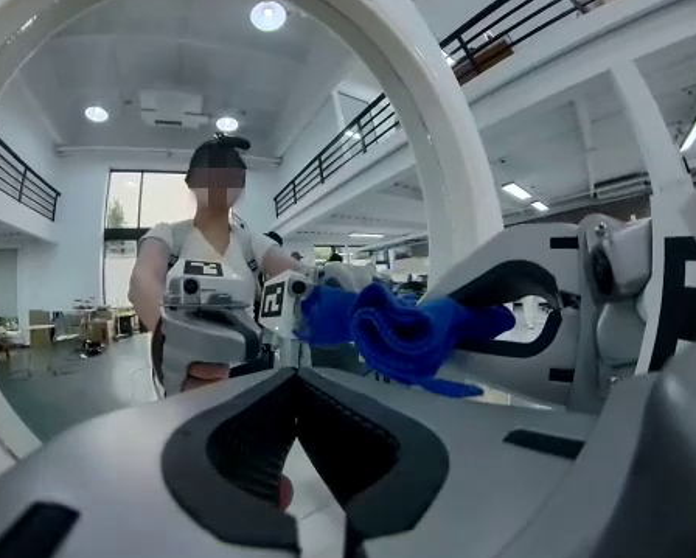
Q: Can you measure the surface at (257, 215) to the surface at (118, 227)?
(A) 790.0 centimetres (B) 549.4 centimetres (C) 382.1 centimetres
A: (C) 382.1 centimetres
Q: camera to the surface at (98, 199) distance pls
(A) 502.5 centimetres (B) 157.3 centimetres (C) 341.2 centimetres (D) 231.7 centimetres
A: (C) 341.2 centimetres
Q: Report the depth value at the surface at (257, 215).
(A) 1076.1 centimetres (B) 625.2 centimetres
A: (B) 625.2 centimetres
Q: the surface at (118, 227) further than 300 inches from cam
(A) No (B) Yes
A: (A) No
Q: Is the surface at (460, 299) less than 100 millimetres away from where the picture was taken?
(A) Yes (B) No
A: (B) No
